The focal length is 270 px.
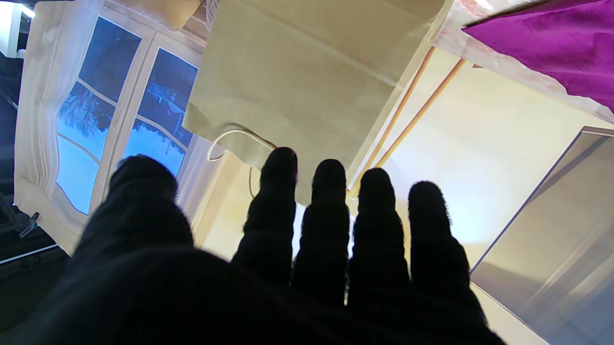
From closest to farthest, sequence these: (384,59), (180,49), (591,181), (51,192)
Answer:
(384,59) → (591,181) → (180,49) → (51,192)

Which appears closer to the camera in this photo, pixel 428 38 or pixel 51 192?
pixel 428 38

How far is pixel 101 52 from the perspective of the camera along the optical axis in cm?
88.0

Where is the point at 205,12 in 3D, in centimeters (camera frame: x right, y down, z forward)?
(-29.3, -46.3, 77.6)

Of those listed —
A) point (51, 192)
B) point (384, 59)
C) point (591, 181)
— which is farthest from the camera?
point (51, 192)

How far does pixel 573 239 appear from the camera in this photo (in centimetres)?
52.5

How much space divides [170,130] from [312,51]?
733 mm

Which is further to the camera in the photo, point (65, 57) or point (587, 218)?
point (65, 57)

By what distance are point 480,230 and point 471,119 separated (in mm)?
250

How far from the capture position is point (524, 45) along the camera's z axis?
31.3 cm

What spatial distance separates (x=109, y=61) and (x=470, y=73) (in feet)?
3.438

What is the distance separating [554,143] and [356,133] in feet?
1.731

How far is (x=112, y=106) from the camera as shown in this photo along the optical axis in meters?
0.886

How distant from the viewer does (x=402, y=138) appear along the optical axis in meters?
0.641

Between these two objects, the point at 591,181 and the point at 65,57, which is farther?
the point at 65,57

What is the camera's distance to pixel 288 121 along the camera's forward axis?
0.276 m

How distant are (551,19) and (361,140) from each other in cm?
18.7

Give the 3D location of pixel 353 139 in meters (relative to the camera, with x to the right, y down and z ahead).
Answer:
(0.045, -0.032, 0.257)

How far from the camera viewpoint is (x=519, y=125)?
1.816ft

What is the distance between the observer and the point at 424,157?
2.064 ft

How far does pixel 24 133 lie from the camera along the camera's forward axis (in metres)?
1.055

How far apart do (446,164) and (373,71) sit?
46.1 cm

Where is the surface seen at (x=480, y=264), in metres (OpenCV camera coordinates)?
(0.385, 0.203, 0.603)
